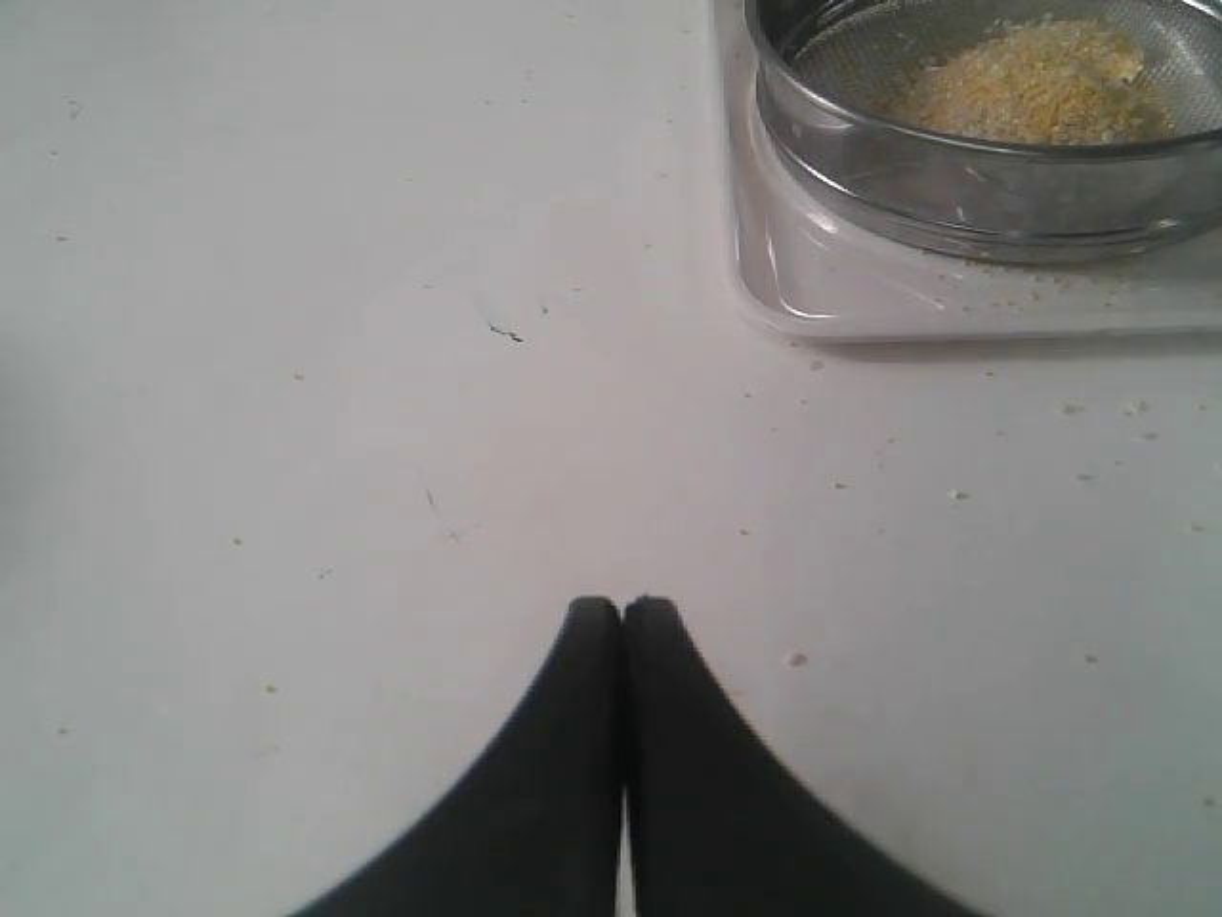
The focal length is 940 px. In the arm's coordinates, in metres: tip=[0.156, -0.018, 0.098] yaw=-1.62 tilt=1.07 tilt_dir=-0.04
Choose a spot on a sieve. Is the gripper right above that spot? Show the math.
Sieve: pixel (837, 58)
Where the gripper would land: (622, 893)
Offset right in the image ≈ 0.097 m
Offset up in the image ≈ 0.330 m
Image right, in the arm's axes = (cos(yaw), sin(yaw)) = (cos(-1.62), sin(-1.62)) = (-0.049, -0.999)
Image up, in the arm's axes = (-sin(yaw), cos(yaw)) = (0.999, -0.049)
Move = offset right × image right + offset up × image up = 0.097 × (-0.049, -0.999) + 0.330 × (0.999, -0.049) = (0.325, -0.113) m
Goal = tip + move = (0.156, -0.018) + (0.325, -0.113) = (0.481, -0.131) m
Distance to move = √(0.325² + (-0.113)²) = 0.344 m
Lined up (within 0.02 m)? 0.344 ≥ 0.02, so no
